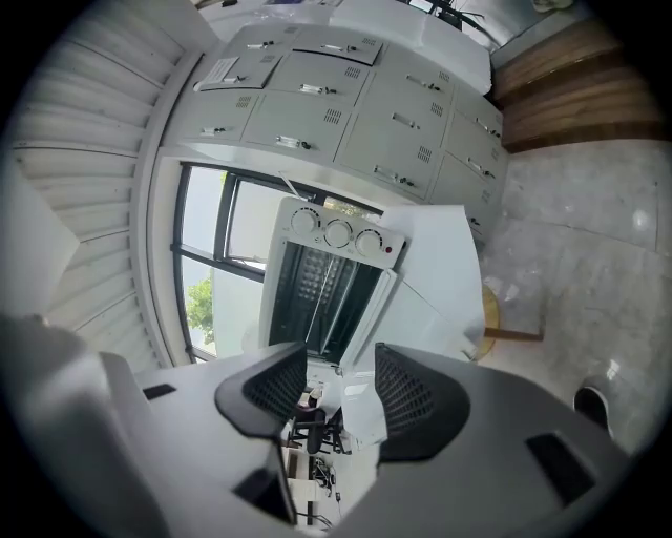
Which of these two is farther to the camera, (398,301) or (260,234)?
(260,234)

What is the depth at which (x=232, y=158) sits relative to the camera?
2.569 ft

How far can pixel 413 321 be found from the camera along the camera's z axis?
251mm

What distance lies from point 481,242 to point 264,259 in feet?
6.164

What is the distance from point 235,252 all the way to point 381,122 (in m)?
1.688

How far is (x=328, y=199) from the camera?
1357mm

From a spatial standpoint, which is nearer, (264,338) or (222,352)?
(264,338)

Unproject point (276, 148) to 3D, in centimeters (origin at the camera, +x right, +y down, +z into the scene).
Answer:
(-27.1, -51.3, 56.8)

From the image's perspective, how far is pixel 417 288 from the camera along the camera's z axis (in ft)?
0.870

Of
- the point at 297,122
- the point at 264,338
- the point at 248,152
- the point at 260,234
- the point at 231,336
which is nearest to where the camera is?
the point at 264,338

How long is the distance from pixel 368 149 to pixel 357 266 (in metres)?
0.566

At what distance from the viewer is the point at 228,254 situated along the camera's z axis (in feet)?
4.834

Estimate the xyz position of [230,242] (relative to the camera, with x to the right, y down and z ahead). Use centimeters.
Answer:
(-114.2, -26.4, 146.9)

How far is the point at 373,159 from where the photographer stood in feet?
1.977

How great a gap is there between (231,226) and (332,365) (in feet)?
5.321

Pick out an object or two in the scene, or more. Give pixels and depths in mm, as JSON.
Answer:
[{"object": "knobs", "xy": [338, 234], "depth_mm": 277}, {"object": "white door", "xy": [437, 274], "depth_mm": 226}]

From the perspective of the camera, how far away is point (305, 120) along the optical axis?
0.534m

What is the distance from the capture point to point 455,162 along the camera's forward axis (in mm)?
610
